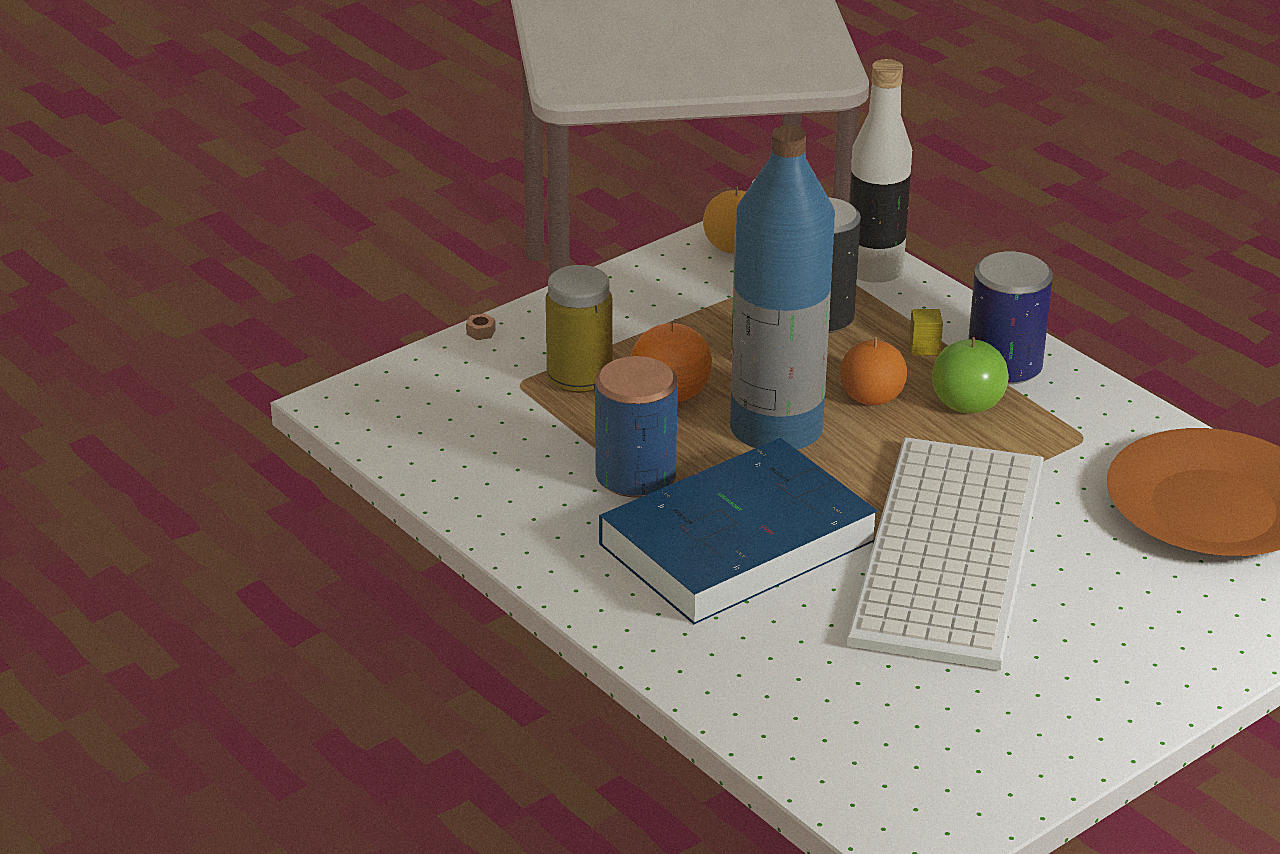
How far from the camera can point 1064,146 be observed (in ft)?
14.111

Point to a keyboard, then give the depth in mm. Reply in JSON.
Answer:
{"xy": [948, 554], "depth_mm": 2346}

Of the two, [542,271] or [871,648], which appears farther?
[542,271]

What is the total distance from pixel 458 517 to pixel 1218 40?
259.2 cm

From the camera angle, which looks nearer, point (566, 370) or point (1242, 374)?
point (566, 370)

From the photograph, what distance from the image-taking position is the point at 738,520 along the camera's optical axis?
92.83 inches

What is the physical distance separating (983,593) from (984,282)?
0.370m

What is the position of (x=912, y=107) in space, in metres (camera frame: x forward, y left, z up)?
(4.406, -0.446, 0.523)

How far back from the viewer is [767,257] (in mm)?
2386

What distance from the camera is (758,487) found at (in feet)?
7.869

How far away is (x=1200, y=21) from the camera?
4.673 m

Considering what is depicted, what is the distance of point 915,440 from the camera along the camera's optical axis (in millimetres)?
2494

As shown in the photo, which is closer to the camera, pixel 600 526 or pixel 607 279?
pixel 600 526

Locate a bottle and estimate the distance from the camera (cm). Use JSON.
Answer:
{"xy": [882, 178], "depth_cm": 268.0}

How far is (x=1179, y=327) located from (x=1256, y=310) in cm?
12.8

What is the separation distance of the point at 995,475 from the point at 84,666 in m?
1.283

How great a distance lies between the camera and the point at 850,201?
2723 millimetres

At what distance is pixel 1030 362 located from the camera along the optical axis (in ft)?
8.476

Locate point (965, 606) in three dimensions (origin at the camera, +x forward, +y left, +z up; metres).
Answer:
(2.287, -0.277, -0.153)
